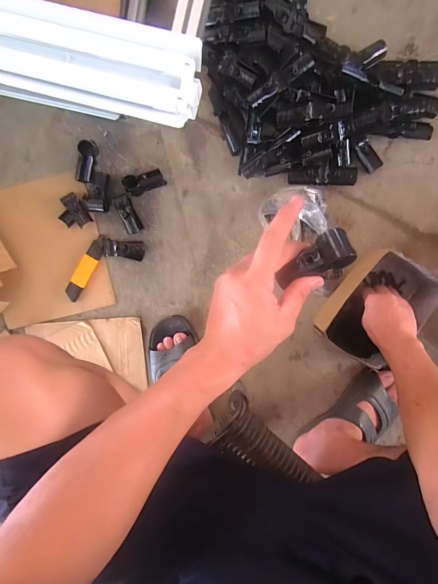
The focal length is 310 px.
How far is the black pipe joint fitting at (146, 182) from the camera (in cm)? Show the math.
Edges: (124, 189), (162, 174)
Actual span ≈ 8.3 cm
Span in the image = √((162 − 124)² + (189 − 174)²) = 41 px
Depth = focal length × actual span ÷ span in the image = 310 × 8.3 ÷ 41 = 62.8 cm
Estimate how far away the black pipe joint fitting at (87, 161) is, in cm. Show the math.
Edges: (88, 140), (86, 183)
Actual span ≈ 9.0 cm
Span in the image = √((88 − 86)² + (183 − 140)²) = 43 px
Depth = focal length × actual span ÷ span in the image = 310 × 9.0 ÷ 43 = 64.9 cm
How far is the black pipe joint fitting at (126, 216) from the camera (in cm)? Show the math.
Edges: (118, 195), (137, 233)
Actual span ≈ 8.8 cm
Span in the image = √((137 − 118)² + (233 − 195)²) = 42 px
Depth = focal length × actual span ÷ span in the image = 310 × 8.8 ÷ 42 = 65.0 cm
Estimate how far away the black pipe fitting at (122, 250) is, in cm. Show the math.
Edges: (104, 248), (145, 251)
Actual span ≈ 8.6 cm
Span in the image = √((145 − 104)² + (251 − 248)²) = 41 px
Depth = focal length × actual span ÷ span in the image = 310 × 8.6 ÷ 41 = 65.0 cm
